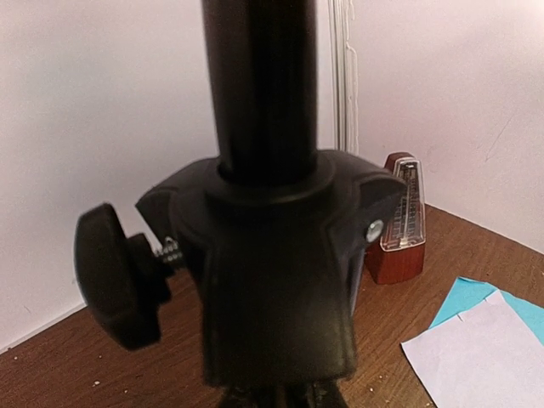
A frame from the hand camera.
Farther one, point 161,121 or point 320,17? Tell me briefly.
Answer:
I think point 320,17.
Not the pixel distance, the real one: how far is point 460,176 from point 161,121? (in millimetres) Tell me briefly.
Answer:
Best guess: 665 mm.
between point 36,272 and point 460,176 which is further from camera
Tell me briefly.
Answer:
Point 460,176 is the farther one.
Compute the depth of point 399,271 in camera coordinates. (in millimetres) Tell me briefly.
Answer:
432 mm.
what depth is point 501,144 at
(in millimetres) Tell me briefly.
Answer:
Depth: 480 mm.
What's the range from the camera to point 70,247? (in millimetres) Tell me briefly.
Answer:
Approximately 420 mm.
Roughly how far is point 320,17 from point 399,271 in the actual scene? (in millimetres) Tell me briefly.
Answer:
Looks like 635 mm.
